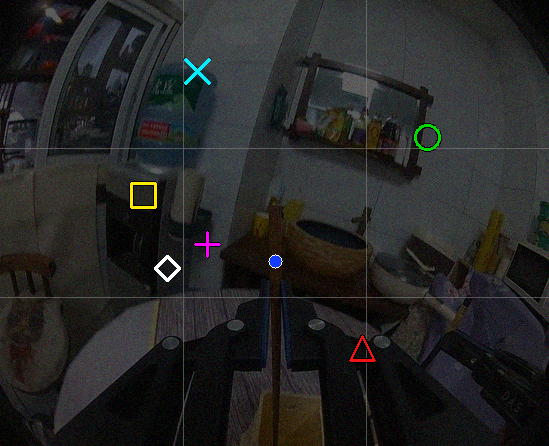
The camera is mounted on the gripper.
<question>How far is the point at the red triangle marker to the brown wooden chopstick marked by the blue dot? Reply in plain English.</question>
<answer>Measured point to point, the point at the red triangle marker and the brown wooden chopstick marked by the blue dot are 6.9 centimetres apart.</answer>
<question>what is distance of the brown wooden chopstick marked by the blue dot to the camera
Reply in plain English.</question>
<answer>From where the picture was taken, the brown wooden chopstick marked by the blue dot is about 12.1 centimetres away.</answer>
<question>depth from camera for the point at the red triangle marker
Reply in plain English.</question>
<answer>The range from the camera to the point at the red triangle marker is 6.8 centimetres.</answer>
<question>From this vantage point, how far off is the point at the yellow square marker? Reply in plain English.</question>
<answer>Along the camera's viewing axis, the point at the yellow square marker is 56.6 centimetres out.</answer>
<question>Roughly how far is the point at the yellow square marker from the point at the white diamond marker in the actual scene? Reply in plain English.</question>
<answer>The estimated distance from the point at the white diamond marker to the point at the yellow square marker is 31.9 centimetres.</answer>
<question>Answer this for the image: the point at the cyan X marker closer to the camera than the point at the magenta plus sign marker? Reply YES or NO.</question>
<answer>YES.</answer>
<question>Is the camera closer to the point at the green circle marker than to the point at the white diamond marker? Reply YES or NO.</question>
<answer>NO.</answer>
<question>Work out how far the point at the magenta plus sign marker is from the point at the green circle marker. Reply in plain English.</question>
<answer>Going straight from the point at the magenta plus sign marker to the point at the green circle marker covers 128.9 centimetres.</answer>
